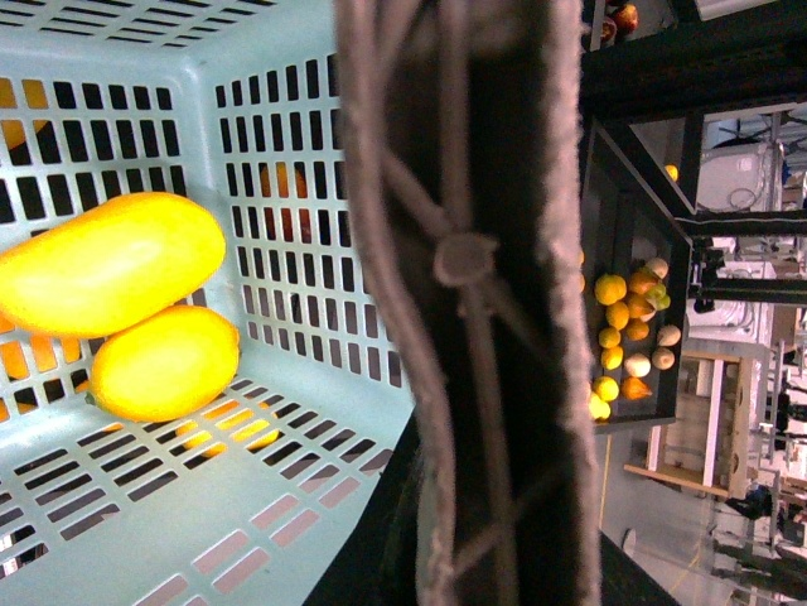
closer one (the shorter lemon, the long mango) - the long mango
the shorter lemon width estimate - 0.060 m
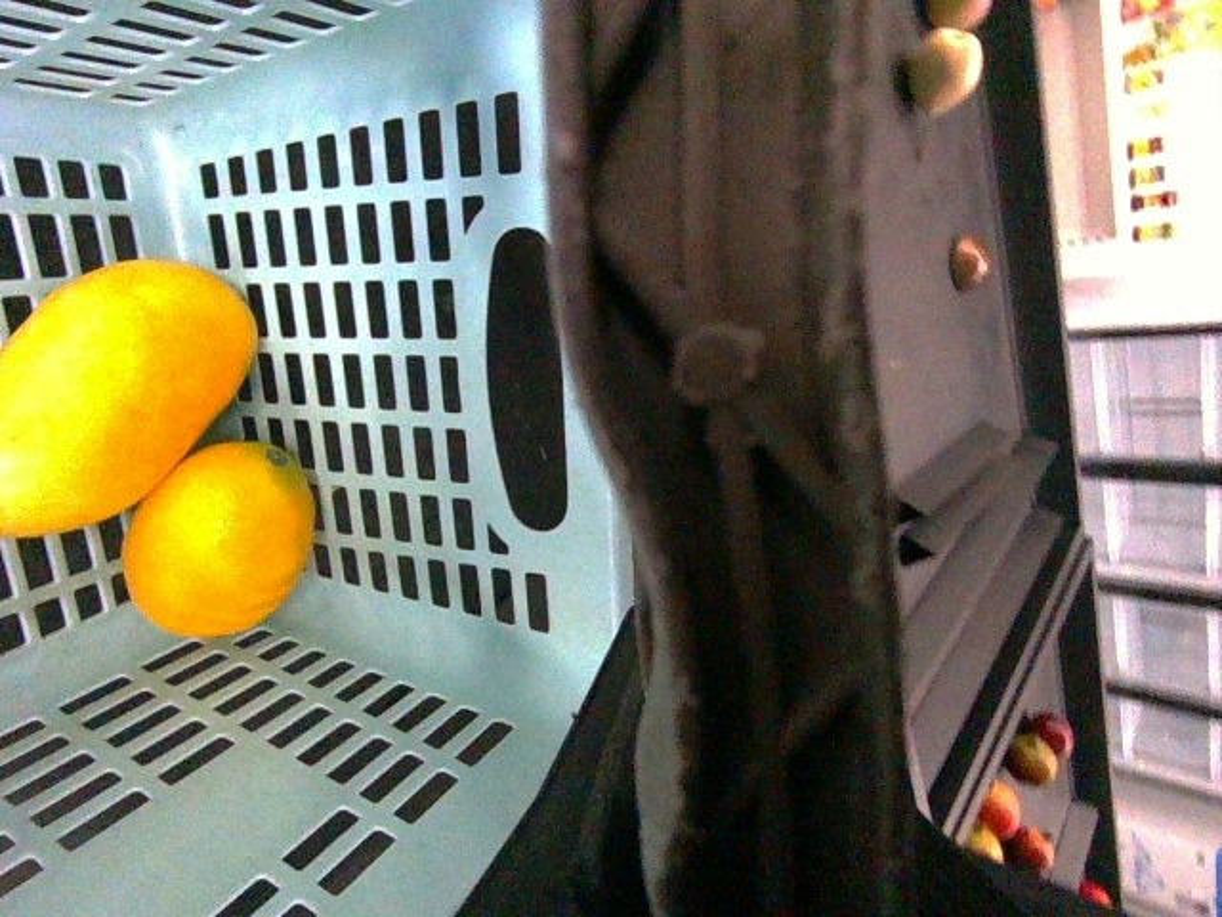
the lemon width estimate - 0.081 m
